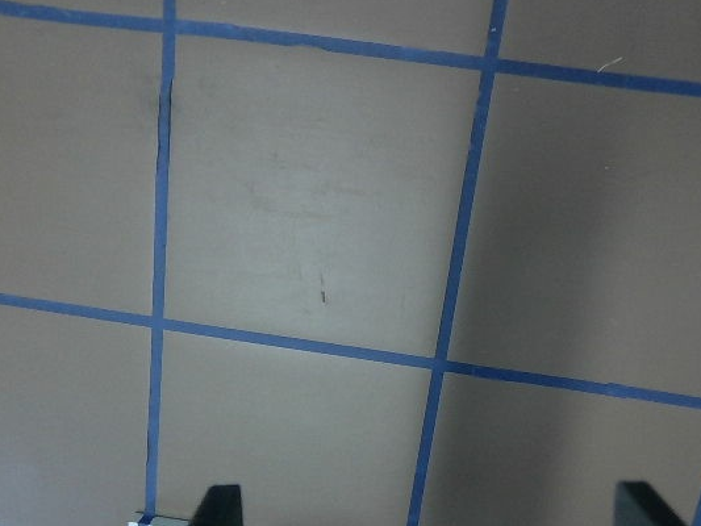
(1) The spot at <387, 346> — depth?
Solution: Around 50 cm
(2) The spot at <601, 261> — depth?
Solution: Around 46 cm
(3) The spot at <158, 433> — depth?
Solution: Around 55 cm
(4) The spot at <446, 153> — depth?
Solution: Around 46 cm
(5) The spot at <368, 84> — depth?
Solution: Around 46 cm
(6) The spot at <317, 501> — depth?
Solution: Around 54 cm
